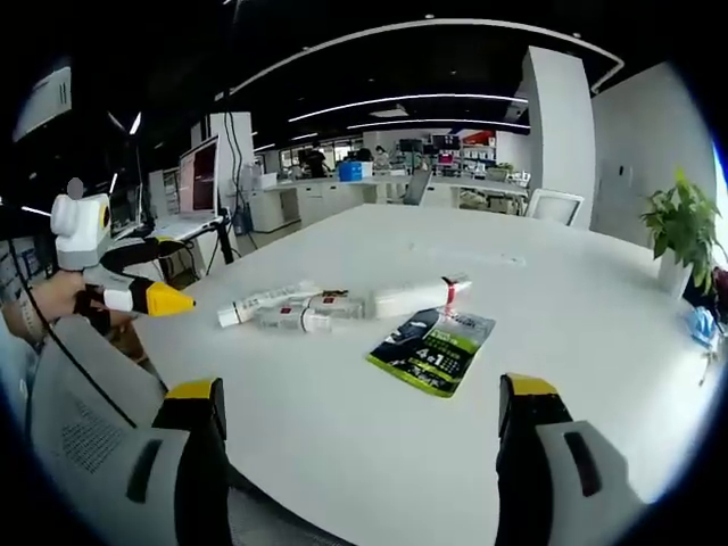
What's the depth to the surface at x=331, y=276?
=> ~489 millimetres.
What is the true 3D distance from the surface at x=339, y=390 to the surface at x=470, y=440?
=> ~146 millimetres.
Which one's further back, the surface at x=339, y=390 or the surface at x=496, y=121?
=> The surface at x=496, y=121.
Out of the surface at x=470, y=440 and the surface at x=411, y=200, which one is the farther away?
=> The surface at x=411, y=200.
